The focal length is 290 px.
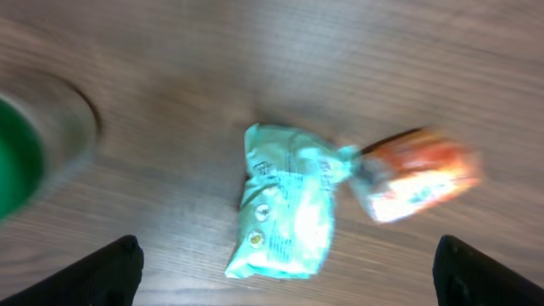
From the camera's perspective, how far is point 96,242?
0.24 m

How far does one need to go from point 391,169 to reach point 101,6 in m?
0.22

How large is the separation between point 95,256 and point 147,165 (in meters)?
0.15

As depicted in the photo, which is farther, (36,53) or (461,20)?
(461,20)

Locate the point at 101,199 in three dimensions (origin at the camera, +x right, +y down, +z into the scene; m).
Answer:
(-0.134, 0.037, 0.227)

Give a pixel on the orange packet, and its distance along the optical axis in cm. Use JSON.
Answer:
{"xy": [416, 172], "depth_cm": 19.7}

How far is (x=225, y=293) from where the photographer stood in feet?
0.88

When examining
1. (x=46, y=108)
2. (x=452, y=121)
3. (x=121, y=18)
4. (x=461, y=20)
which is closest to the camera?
(x=46, y=108)

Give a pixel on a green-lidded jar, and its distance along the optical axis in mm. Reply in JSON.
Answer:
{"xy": [11, 155], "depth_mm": 129}

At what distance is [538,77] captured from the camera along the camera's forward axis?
9.16 inches

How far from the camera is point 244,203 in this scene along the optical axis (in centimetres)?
20.1

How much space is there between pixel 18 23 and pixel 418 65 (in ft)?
0.91

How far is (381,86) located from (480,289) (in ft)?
0.60

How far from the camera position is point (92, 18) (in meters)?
0.19

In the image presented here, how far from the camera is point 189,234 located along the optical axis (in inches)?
9.61

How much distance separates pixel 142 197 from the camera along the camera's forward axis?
230 mm

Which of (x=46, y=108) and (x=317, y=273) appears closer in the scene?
(x=46, y=108)

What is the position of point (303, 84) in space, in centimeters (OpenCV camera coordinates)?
(2.3, -5.1, 21.5)

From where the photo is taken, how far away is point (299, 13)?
200 mm

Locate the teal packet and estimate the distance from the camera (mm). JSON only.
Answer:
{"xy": [291, 208], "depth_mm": 191}
